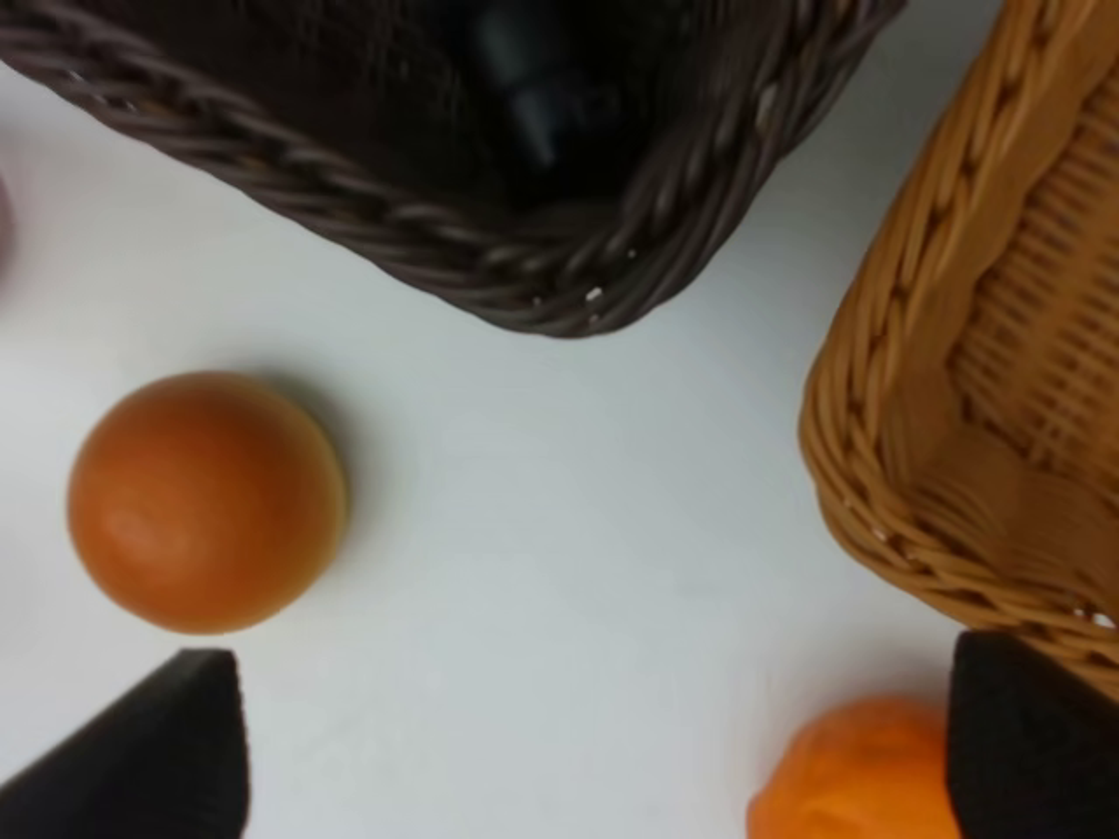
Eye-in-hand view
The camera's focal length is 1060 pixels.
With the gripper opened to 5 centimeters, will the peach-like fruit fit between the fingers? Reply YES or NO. NO
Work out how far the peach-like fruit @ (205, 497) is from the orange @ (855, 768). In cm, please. approximately 15.8 centimeters
